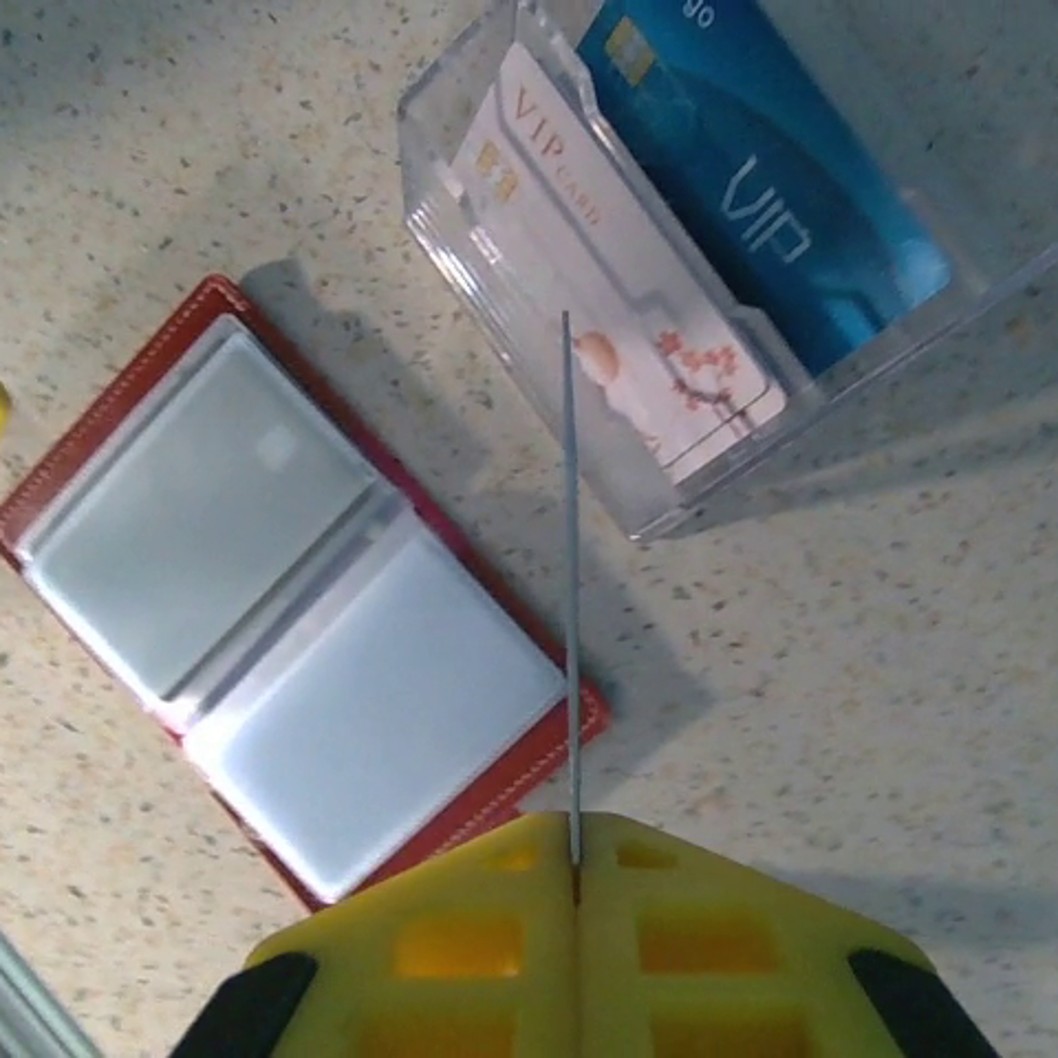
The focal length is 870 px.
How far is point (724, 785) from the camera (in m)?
0.22
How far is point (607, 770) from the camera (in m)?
0.23
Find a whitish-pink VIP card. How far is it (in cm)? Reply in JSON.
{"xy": [616, 298], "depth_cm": 18.3}
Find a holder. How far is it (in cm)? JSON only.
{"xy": [278, 596], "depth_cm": 22.8}
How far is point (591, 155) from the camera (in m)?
0.17
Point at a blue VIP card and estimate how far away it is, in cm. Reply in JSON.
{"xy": [772, 188], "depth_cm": 16.3}
